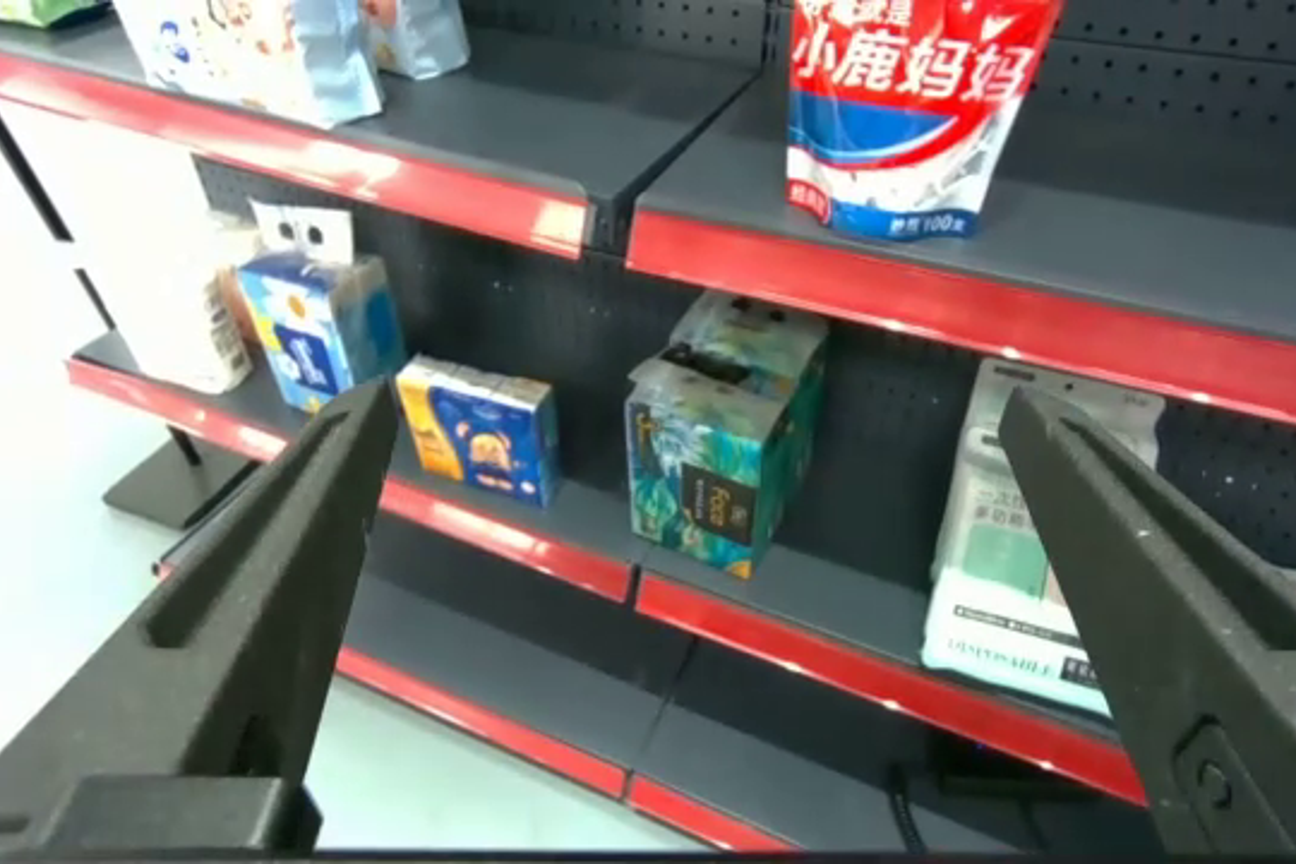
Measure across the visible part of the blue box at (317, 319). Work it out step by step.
Actual span: about 16.1 cm
Edges: (260, 344), (390, 288)
Apparent span = sqrt((390 - 260)^2 + (344 - 288)^2) = 142 px
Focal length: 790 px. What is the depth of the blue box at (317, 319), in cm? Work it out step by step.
Distance = focal length * actual span / apparent span = 790 * 16.1 / 142 = 89.6 cm
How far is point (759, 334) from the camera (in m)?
0.752
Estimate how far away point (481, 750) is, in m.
1.100
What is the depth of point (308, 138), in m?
0.592
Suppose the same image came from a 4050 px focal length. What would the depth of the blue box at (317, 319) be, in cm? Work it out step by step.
Distance = focal length * actual span / apparent span = 4050 * 16.1 / 142 = 459.2 cm
